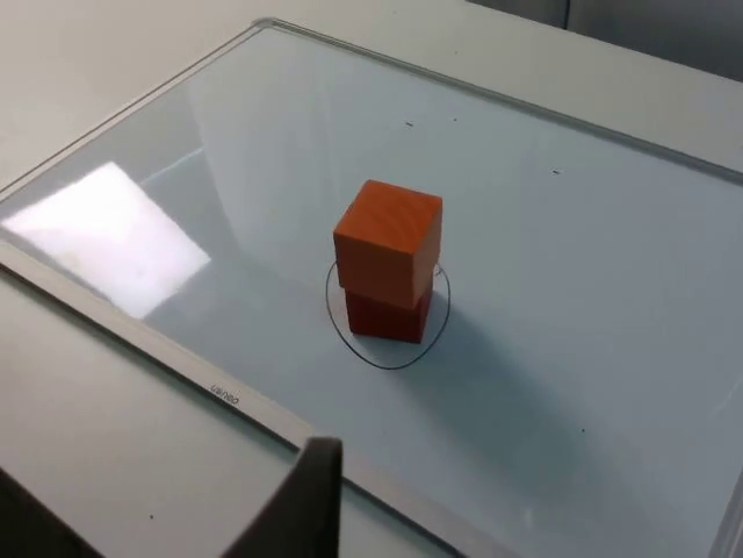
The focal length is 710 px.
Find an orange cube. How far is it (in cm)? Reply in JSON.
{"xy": [388, 233], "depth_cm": 39.5}
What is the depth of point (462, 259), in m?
0.52
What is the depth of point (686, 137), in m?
0.62
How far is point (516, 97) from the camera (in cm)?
66.8
